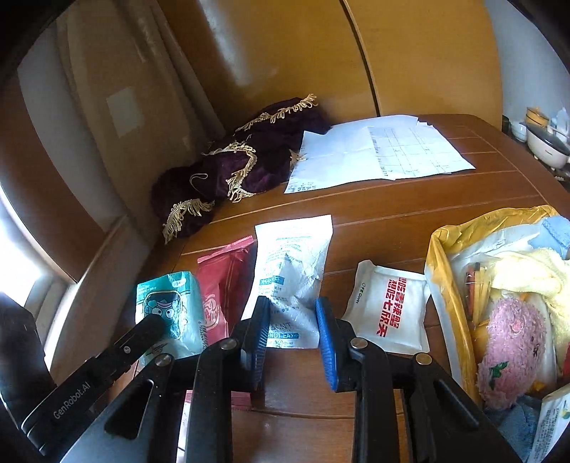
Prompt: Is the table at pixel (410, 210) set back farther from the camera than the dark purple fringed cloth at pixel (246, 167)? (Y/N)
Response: N.

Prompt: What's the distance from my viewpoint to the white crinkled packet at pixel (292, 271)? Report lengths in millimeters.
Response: Around 123 millimeters.

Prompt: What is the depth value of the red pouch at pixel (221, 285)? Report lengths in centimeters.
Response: Around 20.2 centimeters.

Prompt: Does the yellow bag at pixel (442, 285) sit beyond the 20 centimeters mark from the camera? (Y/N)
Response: N.

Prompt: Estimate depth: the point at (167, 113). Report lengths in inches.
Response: Around 12.9 inches.

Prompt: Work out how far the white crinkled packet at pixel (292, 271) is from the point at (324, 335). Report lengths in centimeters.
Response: Around 4.7 centimeters.

